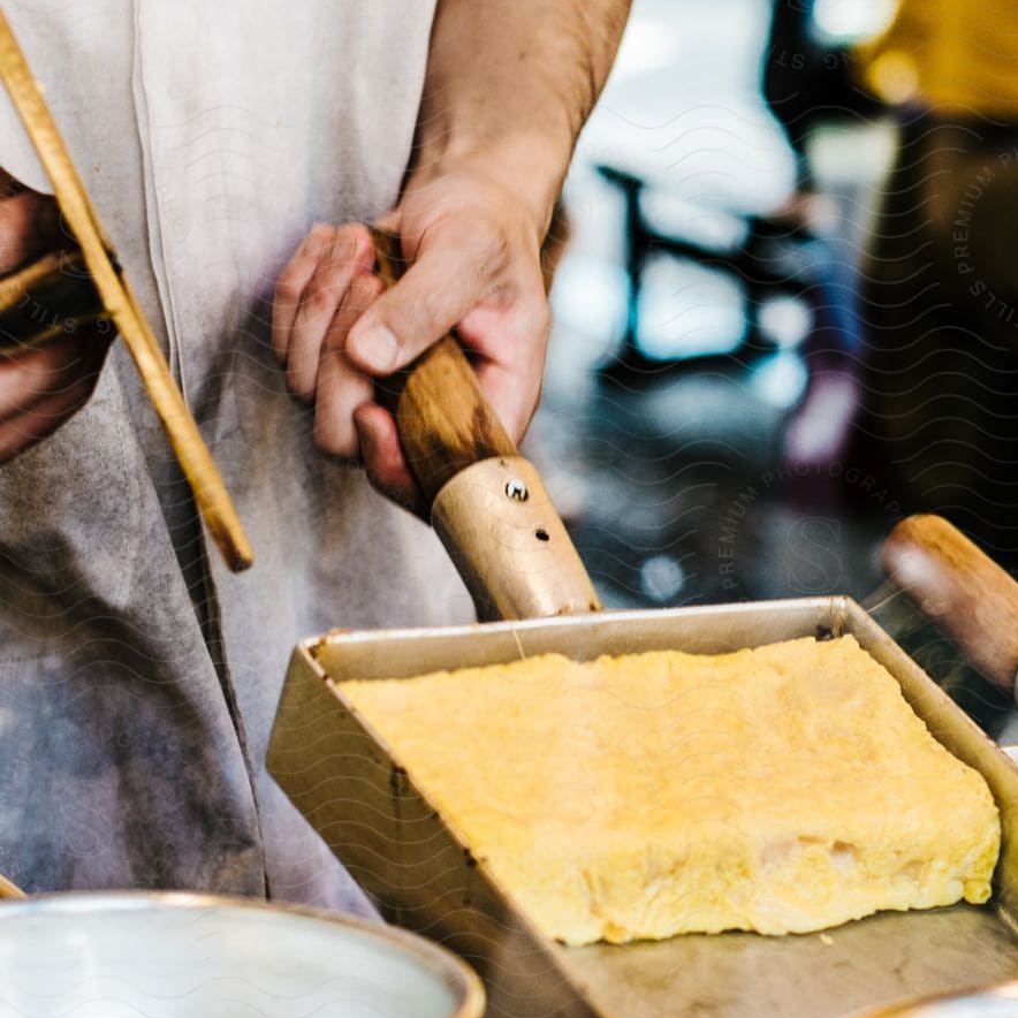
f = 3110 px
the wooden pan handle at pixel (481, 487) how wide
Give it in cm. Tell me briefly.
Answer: About 3.5 centimeters, judging by the image.
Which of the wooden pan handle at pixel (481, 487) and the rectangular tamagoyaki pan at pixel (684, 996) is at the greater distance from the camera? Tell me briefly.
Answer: Probably the wooden pan handle.
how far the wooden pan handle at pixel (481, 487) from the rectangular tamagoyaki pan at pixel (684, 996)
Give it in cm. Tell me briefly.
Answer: Looks like 21.3 centimeters.
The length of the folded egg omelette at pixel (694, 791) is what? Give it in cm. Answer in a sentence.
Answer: It measures roughly 19.6 centimeters.
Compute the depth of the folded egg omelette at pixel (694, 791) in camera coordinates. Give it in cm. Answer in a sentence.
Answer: Its depth is about 93.4 centimeters.
